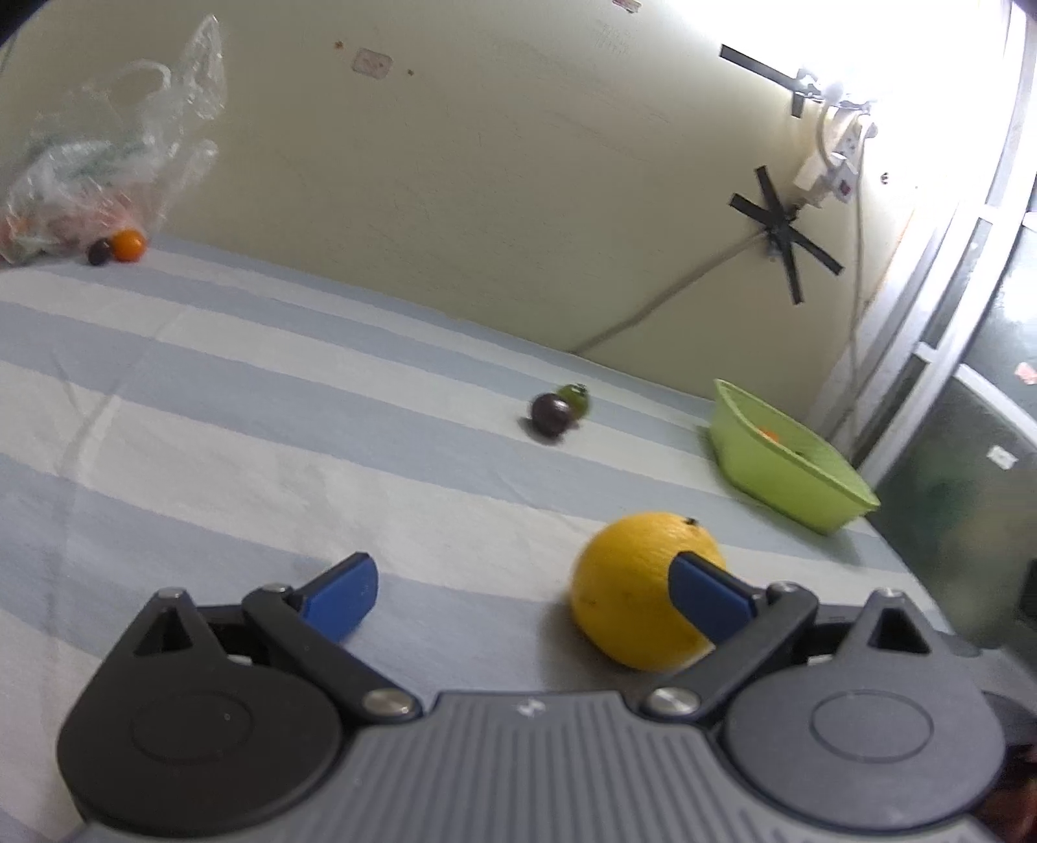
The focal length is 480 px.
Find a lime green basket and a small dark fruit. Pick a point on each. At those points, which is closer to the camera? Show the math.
Lime green basket: pixel (797, 475), depth ~ 35.2 cm
Small dark fruit: pixel (549, 411), depth ~ 30.6 cm
Depths: 30.6 < 35.2
Closer to the camera: small dark fruit
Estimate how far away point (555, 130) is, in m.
0.403
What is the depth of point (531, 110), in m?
0.387
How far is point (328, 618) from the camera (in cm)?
10.5
